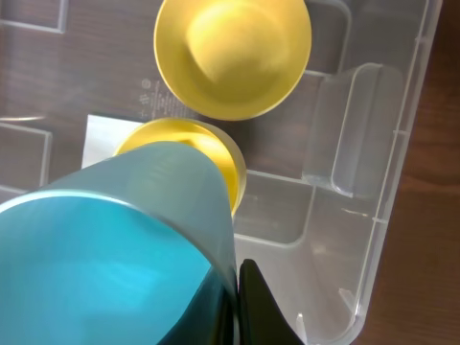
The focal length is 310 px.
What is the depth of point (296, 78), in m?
0.236
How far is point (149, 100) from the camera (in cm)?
31.0
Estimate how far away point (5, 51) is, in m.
0.321
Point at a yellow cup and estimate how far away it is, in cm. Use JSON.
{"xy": [232, 43], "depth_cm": 26.6}
